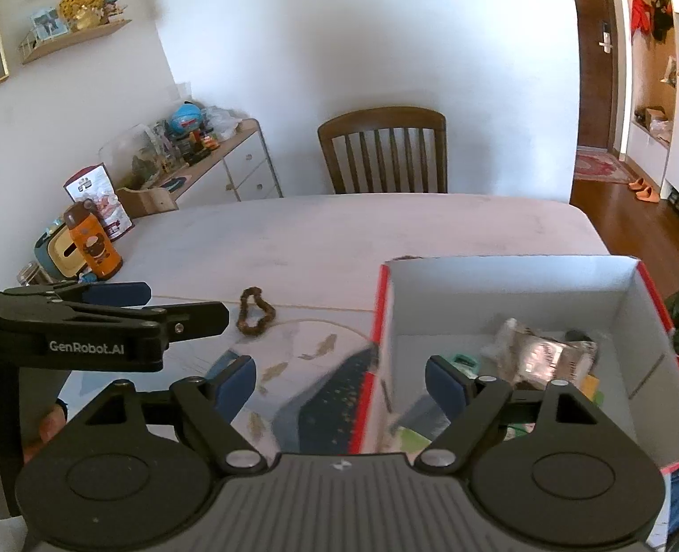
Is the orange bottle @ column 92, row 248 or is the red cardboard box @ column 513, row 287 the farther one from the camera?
Farther: the orange bottle

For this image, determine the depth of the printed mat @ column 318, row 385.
35.4 centimetres, roughly.

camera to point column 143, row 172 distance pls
97.2 centimetres.

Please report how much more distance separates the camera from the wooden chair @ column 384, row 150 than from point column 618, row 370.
The gap is 89.9 centimetres.

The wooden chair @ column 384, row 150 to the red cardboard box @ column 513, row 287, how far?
Close to 98.2 centimetres.

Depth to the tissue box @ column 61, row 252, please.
I'd estimate 63.5 centimetres.

